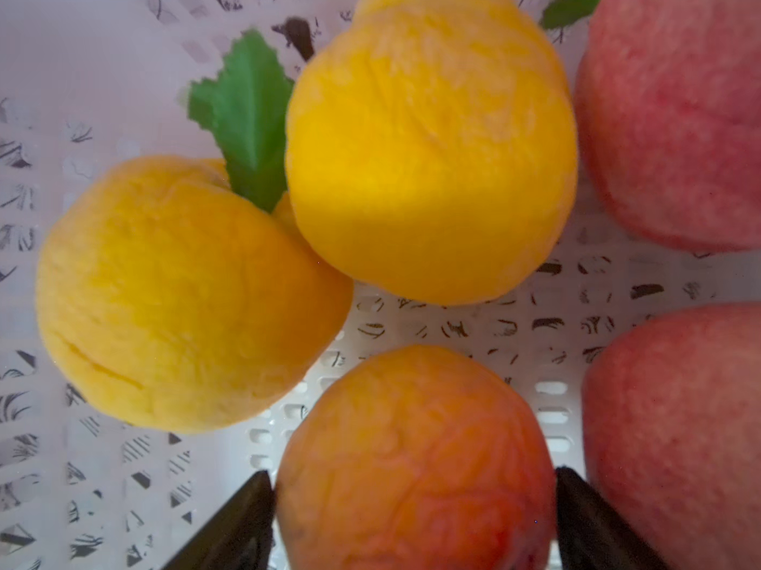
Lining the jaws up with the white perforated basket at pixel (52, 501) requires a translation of 10.1 centimetres left and 0.8 centimetres down.
